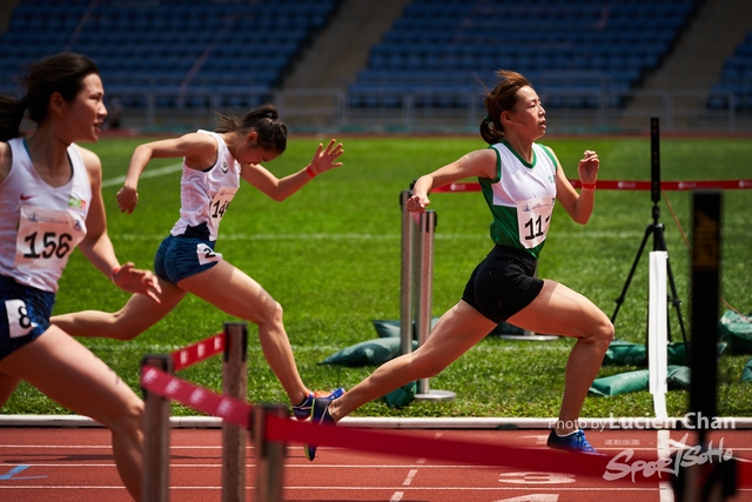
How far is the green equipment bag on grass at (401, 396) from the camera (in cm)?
1474.2
